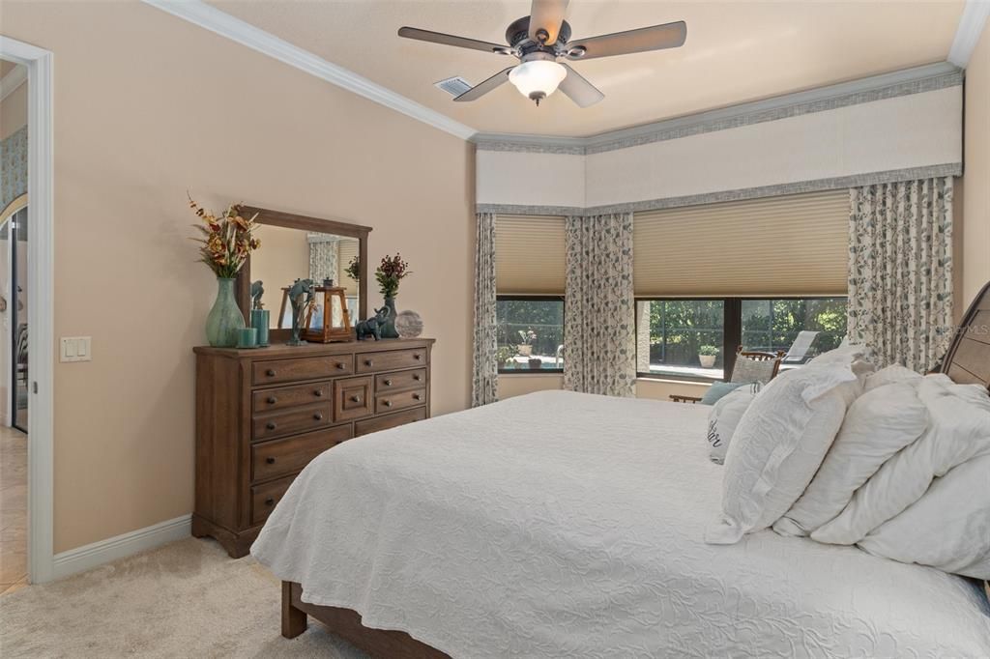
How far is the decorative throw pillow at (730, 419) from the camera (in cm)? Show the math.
Opposite edges: (754, 383), (714, 462)
Actual size ≈ 31.6 cm
Size in pixels = √((754 − 714)² + (462 − 383)²) = 89 px
Focal length ≈ 520 px
Distance from the camera = focal length × actual size ÷ size in pixels = 520 × 31.6 ÷ 89 = 184.6 cm
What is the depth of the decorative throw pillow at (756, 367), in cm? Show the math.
Opposite edges: (733, 368), (775, 371)
Actual size ≈ 29.2 cm
Size in pixels = √((775 − 733)² + (371 − 368)²) = 42 px
Distance from the camera = focal length × actual size ÷ size in pixels = 520 × 29.2 ÷ 42 = 361.5 cm
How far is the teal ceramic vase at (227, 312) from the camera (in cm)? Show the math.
Opposite edges: (225, 277), (225, 347)
Actual size ≈ 39.5 cm
Size in pixels = 347 − 277 = 70 px
Distance from the camera = focal length × actual size ÷ size in pixels = 520 × 39.5 ÷ 70 = 293.4 cm
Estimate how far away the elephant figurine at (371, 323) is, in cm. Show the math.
Opposite edges: (380, 307), (380, 339)
Actual size ≈ 22.9 cm
Size in pixels = 339 − 307 = 32 px
Distance from the camera = focal length × actual size ÷ size in pixels = 520 × 22.9 ÷ 32 = 372.1 cm
